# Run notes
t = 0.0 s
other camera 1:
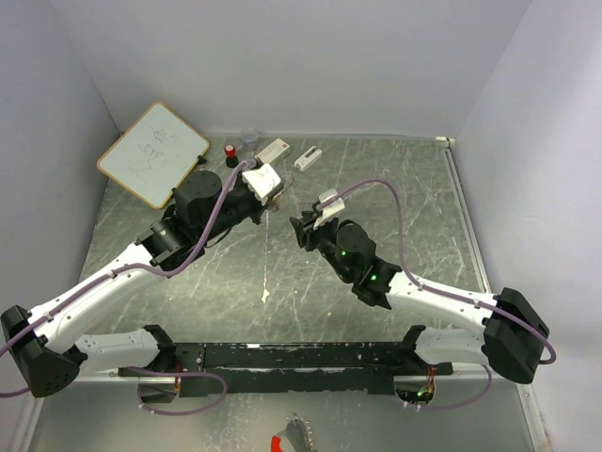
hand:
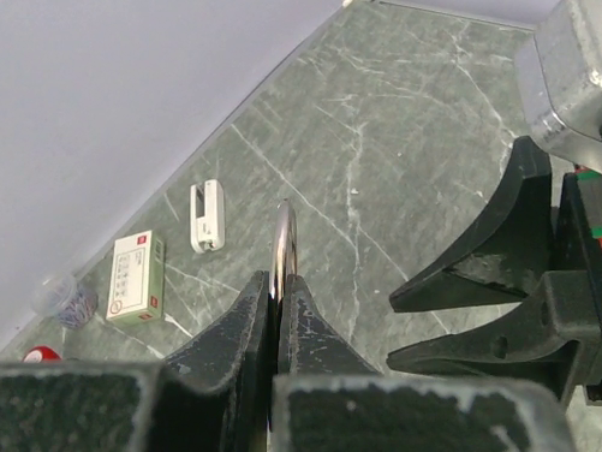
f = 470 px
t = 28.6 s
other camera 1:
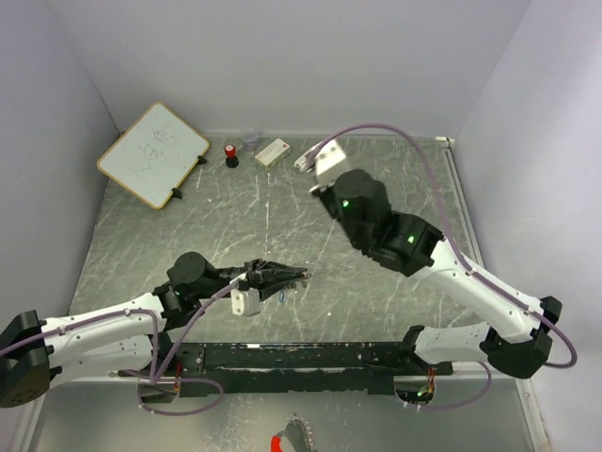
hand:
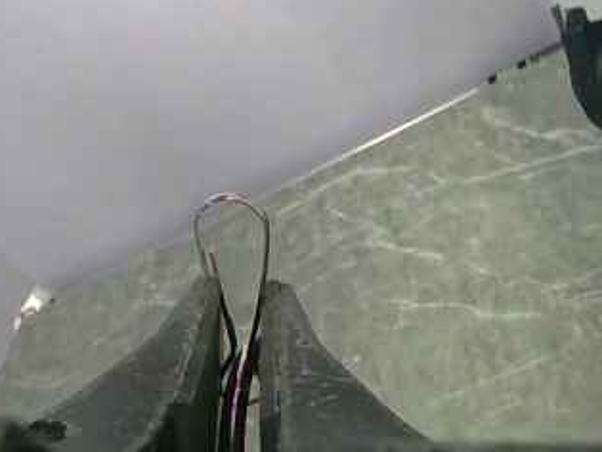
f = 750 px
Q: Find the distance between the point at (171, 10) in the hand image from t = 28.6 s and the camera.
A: Maybe 28.0 in.
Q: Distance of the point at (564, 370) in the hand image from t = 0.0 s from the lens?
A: It's 6.3 in away.
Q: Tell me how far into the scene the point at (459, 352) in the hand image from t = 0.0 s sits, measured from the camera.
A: About 7.5 in.
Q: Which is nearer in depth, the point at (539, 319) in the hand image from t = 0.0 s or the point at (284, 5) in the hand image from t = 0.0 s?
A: Pretty sure it's the point at (539, 319) in the hand image from t = 0.0 s.
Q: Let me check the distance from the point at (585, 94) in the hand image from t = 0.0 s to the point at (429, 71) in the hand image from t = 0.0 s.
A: They're about 23.7 in apart.
